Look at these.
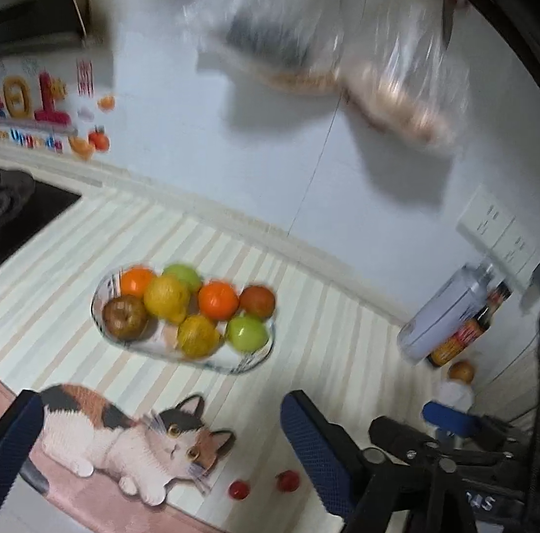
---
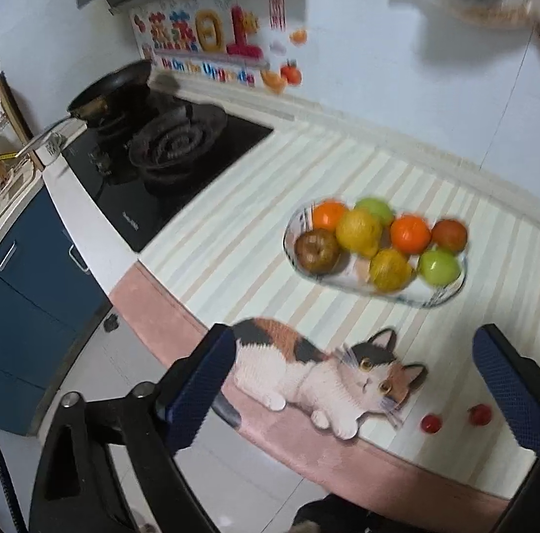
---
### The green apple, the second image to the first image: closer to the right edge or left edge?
Left edge.

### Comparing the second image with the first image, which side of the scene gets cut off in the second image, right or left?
Right.

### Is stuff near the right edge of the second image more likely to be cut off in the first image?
No.

